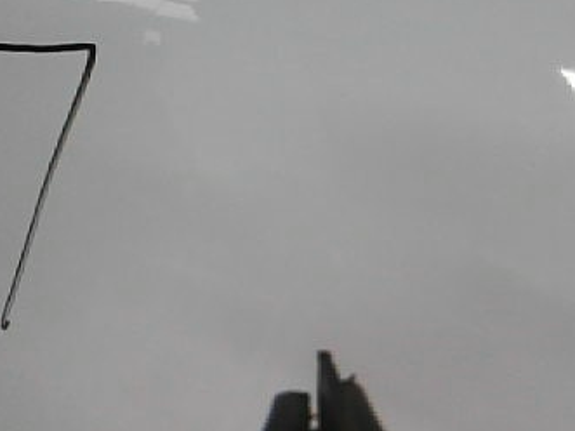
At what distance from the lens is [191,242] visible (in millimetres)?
383

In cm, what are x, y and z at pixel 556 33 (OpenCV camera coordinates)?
(10.2, -6.9, 32.3)

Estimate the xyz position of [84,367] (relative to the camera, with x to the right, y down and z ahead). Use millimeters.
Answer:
(-95, 71, 405)

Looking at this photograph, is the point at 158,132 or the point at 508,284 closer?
the point at 508,284

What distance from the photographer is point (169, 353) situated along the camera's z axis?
38.6cm

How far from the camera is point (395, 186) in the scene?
0.35m

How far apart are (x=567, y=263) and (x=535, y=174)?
3.6cm

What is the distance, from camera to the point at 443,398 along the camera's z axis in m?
0.34

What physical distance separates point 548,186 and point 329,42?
0.11 m

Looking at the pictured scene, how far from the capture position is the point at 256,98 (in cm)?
37.2

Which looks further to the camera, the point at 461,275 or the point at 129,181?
the point at 129,181

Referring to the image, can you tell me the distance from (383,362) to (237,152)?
0.11 m

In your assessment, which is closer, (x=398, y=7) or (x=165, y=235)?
(x=398, y=7)

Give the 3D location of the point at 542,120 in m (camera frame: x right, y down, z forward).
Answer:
(0.097, -0.036, 0.325)

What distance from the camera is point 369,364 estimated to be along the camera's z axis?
349 millimetres

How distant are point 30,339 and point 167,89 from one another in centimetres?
13.9

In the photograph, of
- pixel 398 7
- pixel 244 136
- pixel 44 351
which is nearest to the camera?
pixel 398 7

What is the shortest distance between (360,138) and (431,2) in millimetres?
61

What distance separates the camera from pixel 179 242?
386mm

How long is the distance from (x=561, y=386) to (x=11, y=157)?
10.83 inches

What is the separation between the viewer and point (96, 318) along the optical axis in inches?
15.83

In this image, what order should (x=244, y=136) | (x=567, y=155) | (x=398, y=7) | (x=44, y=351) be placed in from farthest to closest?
(x=44, y=351) → (x=244, y=136) → (x=398, y=7) → (x=567, y=155)

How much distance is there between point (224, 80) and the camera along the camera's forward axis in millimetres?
378
